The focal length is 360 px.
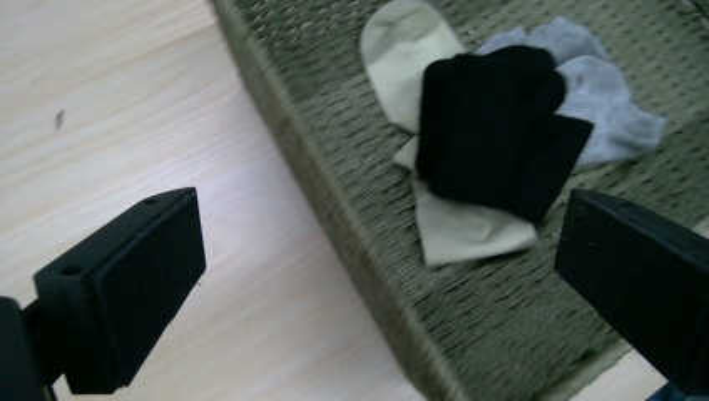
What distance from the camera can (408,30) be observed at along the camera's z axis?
0.951 feet

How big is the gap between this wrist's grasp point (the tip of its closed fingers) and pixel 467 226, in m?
0.153

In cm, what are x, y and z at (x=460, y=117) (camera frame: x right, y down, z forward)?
(6.6, -5.2, 22.7)

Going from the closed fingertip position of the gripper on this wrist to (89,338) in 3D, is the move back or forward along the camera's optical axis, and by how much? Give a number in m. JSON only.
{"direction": "back", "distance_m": 0.053}

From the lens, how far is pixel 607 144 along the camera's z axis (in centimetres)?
26.4

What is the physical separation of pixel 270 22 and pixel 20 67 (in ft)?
0.662

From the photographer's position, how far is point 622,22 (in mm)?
315

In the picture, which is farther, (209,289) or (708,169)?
(708,169)

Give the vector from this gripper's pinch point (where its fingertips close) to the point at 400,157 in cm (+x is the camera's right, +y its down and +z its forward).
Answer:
(2.3, -3.3, 15.0)

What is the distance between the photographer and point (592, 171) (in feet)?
0.908

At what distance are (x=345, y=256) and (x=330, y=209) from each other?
0.039 metres

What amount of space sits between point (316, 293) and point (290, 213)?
59 mm

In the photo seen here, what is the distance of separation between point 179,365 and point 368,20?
281 millimetres

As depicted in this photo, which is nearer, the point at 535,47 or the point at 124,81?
the point at 535,47

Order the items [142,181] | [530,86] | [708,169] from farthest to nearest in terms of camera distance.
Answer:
1. [708,169]
2. [142,181]
3. [530,86]

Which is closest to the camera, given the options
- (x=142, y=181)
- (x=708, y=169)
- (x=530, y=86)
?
(x=530, y=86)

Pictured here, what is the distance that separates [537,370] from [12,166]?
0.389 meters

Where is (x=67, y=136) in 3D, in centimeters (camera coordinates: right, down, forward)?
(-21.2, -4.8, 26.6)

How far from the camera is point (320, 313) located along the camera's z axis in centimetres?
24.3

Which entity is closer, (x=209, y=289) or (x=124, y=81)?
(x=209, y=289)

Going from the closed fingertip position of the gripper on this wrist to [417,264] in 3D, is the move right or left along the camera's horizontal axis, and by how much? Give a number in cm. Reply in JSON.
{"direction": "right", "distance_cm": 3.3}

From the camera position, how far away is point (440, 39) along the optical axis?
28.9cm

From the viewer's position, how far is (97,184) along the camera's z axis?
10.14 inches

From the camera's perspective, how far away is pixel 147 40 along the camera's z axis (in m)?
0.290

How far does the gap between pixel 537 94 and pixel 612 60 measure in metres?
0.130

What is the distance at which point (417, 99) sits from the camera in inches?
10.88

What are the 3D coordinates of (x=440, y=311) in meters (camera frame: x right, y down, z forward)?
(0.058, 0.074, 0.244)
